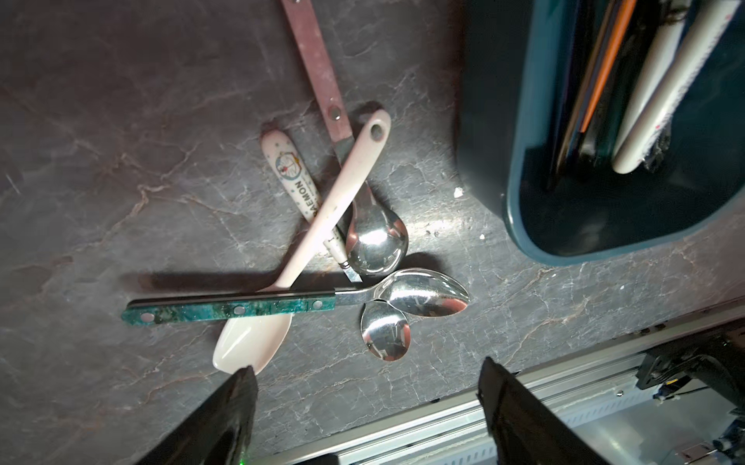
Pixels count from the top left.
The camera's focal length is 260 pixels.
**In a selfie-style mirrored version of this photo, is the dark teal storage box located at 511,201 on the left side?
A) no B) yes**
B)

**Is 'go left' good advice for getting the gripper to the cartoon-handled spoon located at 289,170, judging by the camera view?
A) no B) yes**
B)

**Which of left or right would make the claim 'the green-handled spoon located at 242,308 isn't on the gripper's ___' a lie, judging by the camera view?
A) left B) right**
A)

